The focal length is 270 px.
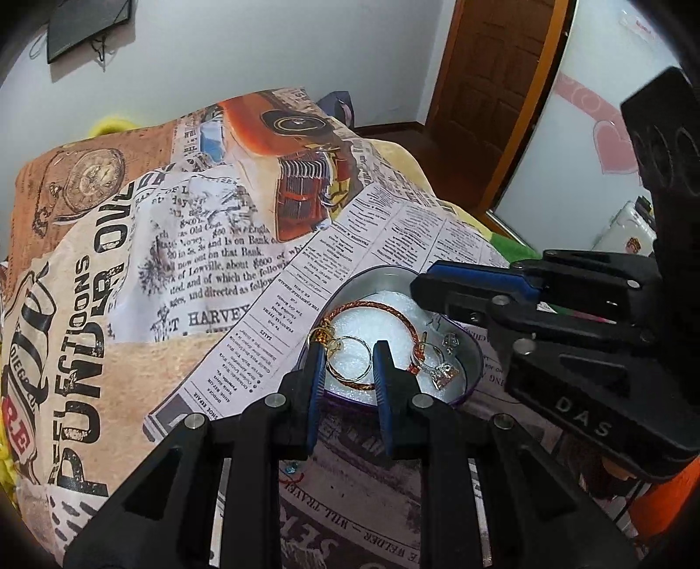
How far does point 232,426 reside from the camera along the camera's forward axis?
2.64 inches

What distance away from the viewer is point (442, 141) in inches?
70.27

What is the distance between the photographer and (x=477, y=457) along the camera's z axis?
60 mm

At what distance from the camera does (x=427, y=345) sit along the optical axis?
15.2 centimetres

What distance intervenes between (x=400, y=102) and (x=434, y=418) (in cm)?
211.5

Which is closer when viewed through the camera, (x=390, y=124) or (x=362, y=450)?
(x=362, y=450)

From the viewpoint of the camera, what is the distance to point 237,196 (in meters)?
0.23

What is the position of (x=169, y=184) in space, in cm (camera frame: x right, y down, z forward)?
(-18.1, -9.7, 21.2)

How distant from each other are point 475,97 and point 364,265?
1881mm

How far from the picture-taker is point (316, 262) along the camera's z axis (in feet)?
0.70

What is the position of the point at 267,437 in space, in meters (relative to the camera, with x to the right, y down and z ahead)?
(-0.023, 0.042, 0.062)

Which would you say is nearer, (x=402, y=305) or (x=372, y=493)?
(x=372, y=493)

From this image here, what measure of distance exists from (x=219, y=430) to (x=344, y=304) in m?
0.11

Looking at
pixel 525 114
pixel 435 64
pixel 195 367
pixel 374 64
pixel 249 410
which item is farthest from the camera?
pixel 435 64

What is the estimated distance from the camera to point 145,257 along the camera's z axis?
166 millimetres

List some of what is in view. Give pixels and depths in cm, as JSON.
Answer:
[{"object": "heart tin", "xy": [475, 372], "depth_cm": 12.8}]

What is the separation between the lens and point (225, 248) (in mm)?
199
